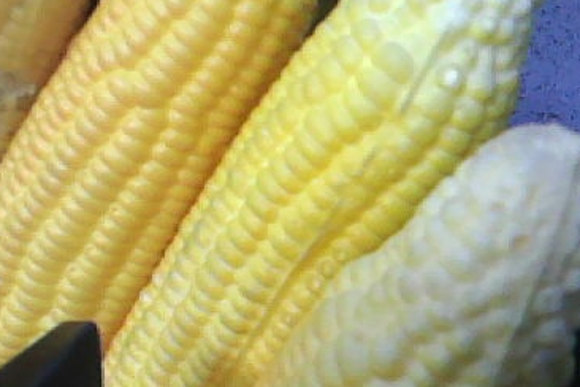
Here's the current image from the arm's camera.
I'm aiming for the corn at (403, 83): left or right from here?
Right.
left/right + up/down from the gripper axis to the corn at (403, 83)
1.1 centimetres right / 4.1 centimetres up.
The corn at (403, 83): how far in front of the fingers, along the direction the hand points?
About 2.3 centimetres.
